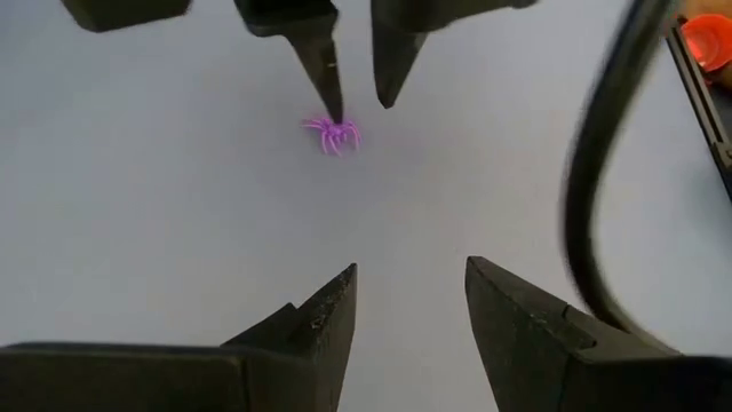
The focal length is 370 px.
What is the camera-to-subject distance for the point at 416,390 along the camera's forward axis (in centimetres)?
16.9

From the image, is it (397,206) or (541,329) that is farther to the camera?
(397,206)

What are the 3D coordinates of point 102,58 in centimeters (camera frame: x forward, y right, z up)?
(19.8, -14.4, 8.1)

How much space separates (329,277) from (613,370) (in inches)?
5.61

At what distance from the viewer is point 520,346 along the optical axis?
0.07 m

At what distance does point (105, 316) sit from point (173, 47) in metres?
0.15

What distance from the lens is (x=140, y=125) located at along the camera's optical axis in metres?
0.19

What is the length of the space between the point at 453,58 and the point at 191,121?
174 millimetres

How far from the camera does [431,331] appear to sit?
0.18 m

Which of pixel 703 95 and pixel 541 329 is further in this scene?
pixel 703 95

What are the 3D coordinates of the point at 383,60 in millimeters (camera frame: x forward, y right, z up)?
(179, 7, 72)

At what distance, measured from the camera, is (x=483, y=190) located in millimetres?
219

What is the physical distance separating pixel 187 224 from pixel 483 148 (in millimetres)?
173

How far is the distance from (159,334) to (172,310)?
0.01m

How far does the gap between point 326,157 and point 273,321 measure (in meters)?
0.14

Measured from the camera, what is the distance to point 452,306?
0.19 meters

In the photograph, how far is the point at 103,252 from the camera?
162 mm

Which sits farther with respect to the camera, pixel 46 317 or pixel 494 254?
pixel 494 254

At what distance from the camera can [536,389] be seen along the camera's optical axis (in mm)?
66

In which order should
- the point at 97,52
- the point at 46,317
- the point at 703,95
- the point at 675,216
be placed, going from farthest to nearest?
1. the point at 703,95
2. the point at 675,216
3. the point at 97,52
4. the point at 46,317

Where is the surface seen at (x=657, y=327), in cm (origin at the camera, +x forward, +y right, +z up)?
(20.8, 16.4, -6.7)

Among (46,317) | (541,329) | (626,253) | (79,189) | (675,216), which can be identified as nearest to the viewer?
(541,329)

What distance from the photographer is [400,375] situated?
169 mm
